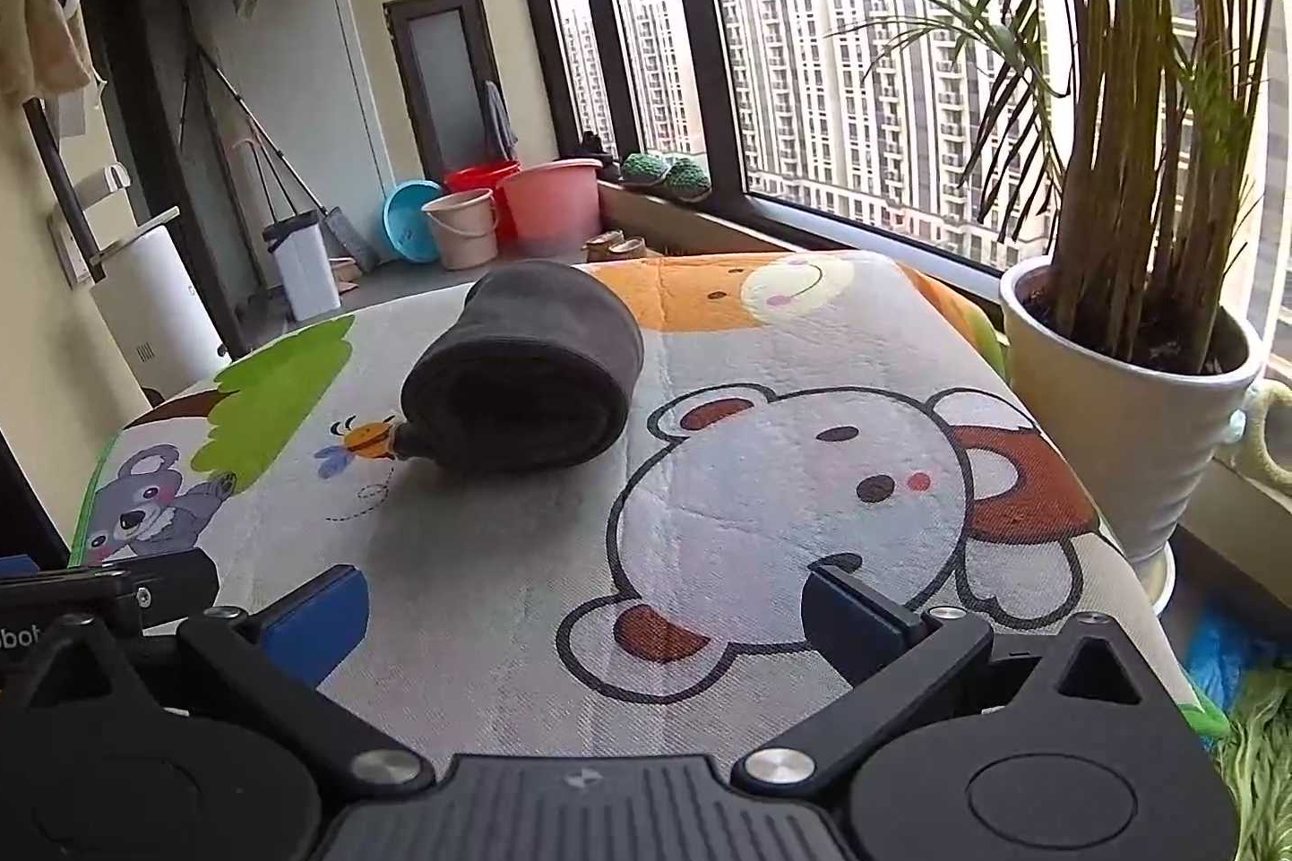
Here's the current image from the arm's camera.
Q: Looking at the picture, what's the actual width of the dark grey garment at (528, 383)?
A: Around 9.7 cm
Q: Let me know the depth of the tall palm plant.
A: Around 44.1 cm
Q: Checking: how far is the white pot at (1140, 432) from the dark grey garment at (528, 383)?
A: Around 56.3 cm
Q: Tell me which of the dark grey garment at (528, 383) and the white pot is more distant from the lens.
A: The white pot
